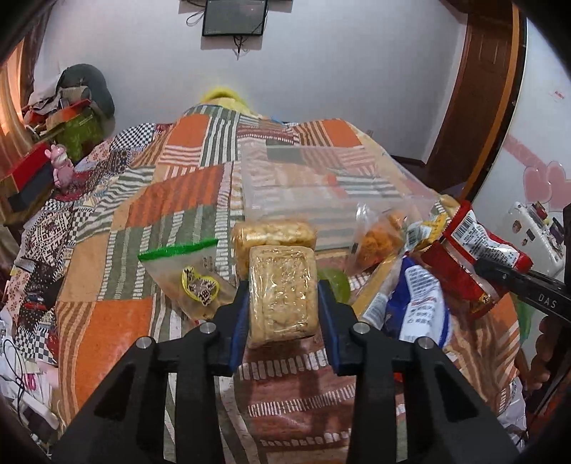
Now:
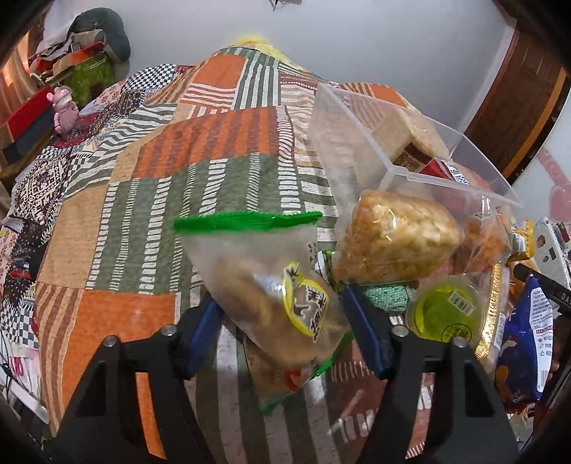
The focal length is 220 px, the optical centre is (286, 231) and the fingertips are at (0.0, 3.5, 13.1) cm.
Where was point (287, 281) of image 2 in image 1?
[184, 275]
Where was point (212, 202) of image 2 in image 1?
[173, 239]
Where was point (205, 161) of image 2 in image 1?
[171, 214]
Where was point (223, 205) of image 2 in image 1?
[179, 240]
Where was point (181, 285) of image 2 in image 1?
[156, 290]
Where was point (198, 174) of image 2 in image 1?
[167, 223]
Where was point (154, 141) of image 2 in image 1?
[139, 200]
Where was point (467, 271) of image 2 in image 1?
[355, 265]
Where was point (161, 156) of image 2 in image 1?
[144, 211]
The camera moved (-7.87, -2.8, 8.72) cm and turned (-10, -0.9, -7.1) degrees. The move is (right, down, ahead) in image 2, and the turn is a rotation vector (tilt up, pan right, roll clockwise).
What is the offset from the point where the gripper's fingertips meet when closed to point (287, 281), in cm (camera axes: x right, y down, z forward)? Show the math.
Match in image 1: (184, 275)
Lens distortion: too large to triangulate
Depth by eye ≈ 8.9 cm
Right of the camera = (x − centre x) × depth ÷ focal length = (287 − 286) × 8.9 ÷ 220 = 0.0 cm
Down from the camera = (y − centre y) × depth ÷ focal length = (281 − 231) × 8.9 ÷ 220 = 2.0 cm
From the fingertips = (right, down, depth) − fingertips = (0.0, 2.0, 8.9) − (0.0, 3.5, 13.1) = (0.0, -1.5, -4.2) cm
Between the fingers? no
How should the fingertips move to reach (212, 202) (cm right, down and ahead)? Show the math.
Match in image 1: (173, 239)
Lens distortion: too large to triangulate
Depth by eye ≈ 16.4 cm
Right of the camera ≈ -5.7 cm
Down from the camera ≈ -2.2 cm
From the fingertips = (right, down, depth) − fingertips = (-5.7, -2.2, 16.4) − (0.0, 3.5, 13.1) = (-5.7, -5.7, 3.3) cm
Between the fingers? no
